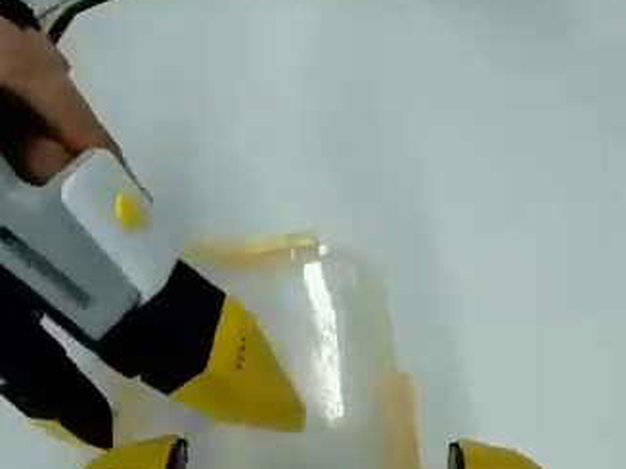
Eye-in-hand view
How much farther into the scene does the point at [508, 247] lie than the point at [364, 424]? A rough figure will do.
About 0.04 m
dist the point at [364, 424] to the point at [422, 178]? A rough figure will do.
About 0.16 m
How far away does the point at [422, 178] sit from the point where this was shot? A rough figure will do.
About 0.26 m
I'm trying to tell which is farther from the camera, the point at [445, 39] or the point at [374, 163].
The point at [445, 39]
